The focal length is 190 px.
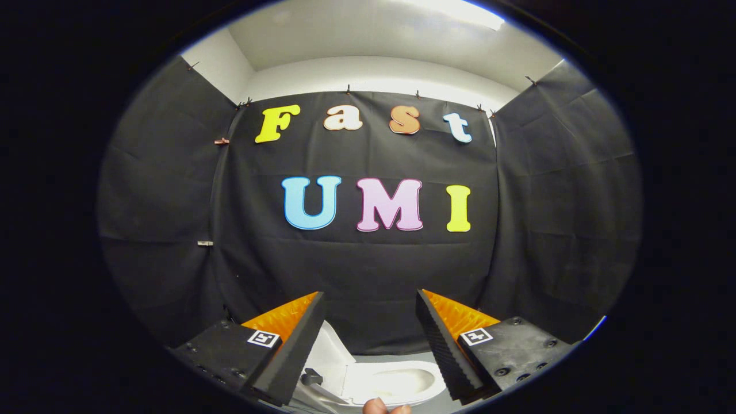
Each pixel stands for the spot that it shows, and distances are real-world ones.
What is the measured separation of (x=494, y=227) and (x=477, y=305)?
66.0cm

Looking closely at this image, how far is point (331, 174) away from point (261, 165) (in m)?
0.45

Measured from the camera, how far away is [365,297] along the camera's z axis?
0.96 m

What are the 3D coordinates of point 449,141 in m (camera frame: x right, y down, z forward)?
(0.529, -0.574, 1.125)

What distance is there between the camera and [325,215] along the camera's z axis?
3.198ft

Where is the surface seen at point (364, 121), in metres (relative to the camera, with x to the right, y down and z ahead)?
(-0.054, -0.693, 1.076)

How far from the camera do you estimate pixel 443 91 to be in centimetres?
120.6

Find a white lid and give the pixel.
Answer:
(332, 352)

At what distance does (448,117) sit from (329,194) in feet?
3.52

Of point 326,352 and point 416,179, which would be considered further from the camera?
point 416,179

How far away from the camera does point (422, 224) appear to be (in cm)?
103.8

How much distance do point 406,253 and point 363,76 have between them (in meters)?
1.57

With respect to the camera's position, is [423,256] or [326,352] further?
[423,256]

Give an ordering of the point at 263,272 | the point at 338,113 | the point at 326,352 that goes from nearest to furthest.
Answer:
the point at 326,352, the point at 263,272, the point at 338,113

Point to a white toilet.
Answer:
(397, 384)

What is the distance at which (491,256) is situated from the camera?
1.08 meters

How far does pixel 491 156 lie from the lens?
1.15 m

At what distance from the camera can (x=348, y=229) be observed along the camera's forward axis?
0.98m

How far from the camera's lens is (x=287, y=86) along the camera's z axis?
1.06 meters
